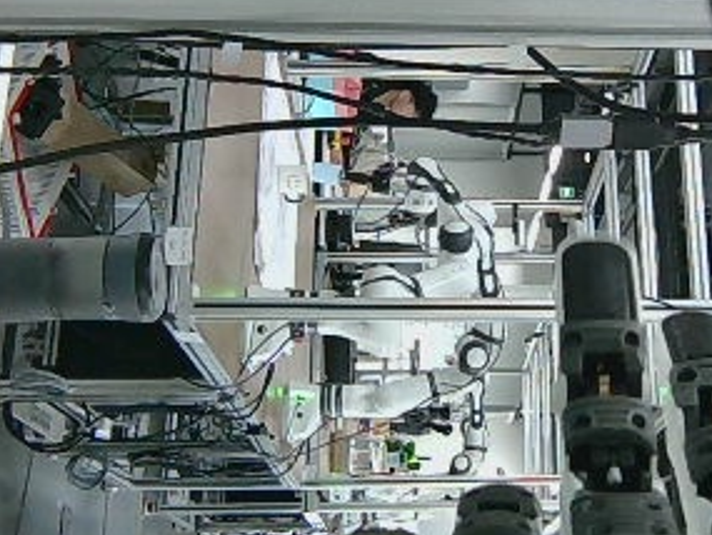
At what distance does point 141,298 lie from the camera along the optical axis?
985 mm

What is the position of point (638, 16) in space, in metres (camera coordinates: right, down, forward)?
(0.127, -0.114, 0.510)

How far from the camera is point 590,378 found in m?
0.290

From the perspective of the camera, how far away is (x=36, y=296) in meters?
0.977

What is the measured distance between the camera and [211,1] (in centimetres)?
51.9

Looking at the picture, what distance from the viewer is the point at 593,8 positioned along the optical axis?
512 mm

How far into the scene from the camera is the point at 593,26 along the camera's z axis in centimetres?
51.6

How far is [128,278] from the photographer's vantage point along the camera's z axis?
97.9cm

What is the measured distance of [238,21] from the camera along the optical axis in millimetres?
522

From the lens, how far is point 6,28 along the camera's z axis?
53.3cm
